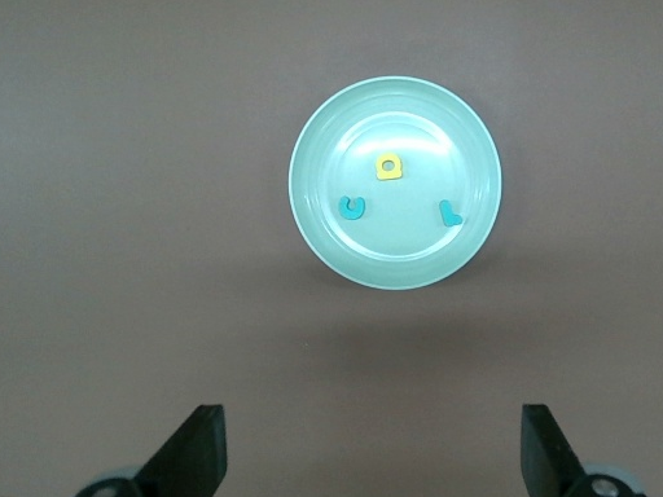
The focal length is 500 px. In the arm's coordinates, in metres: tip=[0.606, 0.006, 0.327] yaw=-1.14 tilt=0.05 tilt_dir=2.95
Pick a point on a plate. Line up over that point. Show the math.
Plate: pixel (395, 177)
Where the gripper would land: (405, 247)
Error right in the picture ≈ -0.009 m
Error up in the picture ≈ 0.067 m
Picture right, in the arm's axes = (cos(yaw), sin(yaw)) = (cos(-1.14), sin(-1.14)) = (0.418, -0.909)
Picture up, in the arm's axes = (-sin(yaw), cos(yaw)) = (0.909, 0.418)
Move = error right · picture right + error up · picture up = -0.009 · (0.418, -0.909) + 0.067 · (0.909, 0.418) = (0.057, 0.036) m
Goal = tip + move = (0.606, 0.006) + (0.057, 0.036) = (0.663, 0.042) m
Length of the move = √(0.057² + 0.036²) = 0.067 m
Already lined up (within 0.02 m)? 0.067 ≥ 0.02, so no
